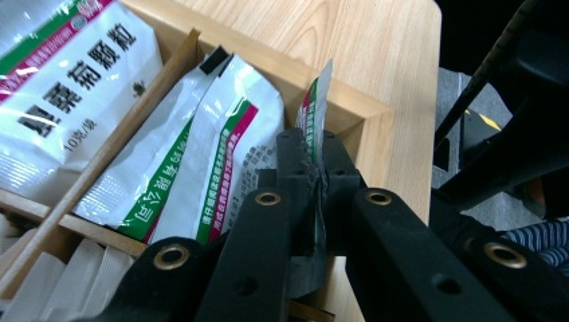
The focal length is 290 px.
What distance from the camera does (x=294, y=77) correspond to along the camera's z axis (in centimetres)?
10.6

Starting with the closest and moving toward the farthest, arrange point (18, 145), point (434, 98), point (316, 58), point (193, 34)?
point (18, 145) → point (193, 34) → point (316, 58) → point (434, 98)

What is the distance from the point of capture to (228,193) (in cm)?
9.0

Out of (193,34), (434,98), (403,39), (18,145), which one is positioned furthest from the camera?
(403,39)

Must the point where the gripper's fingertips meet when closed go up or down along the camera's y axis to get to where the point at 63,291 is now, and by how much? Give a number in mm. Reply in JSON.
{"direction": "down", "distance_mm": 33}

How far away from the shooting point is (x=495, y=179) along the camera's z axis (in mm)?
381

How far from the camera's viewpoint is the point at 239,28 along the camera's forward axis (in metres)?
0.21

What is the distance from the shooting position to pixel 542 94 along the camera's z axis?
262 millimetres

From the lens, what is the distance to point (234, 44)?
103 mm

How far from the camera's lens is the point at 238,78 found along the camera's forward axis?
3.88 inches

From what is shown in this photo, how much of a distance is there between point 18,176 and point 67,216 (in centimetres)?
1.8

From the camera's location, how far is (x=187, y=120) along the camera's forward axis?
9.2 centimetres

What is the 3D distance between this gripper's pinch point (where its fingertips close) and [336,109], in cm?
2.1

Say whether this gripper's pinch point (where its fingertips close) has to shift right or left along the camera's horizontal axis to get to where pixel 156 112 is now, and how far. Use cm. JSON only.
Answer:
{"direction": "left", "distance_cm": 4.5}

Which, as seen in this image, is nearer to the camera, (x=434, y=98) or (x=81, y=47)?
(x=81, y=47)

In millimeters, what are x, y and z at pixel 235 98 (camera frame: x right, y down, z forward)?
(-17, -21, 98)

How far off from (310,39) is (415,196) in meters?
0.14

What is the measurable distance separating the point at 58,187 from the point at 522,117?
393 mm

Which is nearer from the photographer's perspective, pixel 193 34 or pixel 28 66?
pixel 28 66

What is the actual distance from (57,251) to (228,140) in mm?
54

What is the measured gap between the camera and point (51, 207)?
0.07m

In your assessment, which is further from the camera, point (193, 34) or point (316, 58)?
point (316, 58)

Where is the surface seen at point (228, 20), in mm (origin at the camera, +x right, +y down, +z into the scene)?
(-41, -104, 214)

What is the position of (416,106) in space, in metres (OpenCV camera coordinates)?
(0.106, -0.044, 0.233)

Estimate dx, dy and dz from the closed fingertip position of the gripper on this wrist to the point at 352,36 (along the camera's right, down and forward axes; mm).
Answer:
(53, -101, 139)

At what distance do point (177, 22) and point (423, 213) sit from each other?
177 mm

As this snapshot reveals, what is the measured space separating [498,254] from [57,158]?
11.1 cm
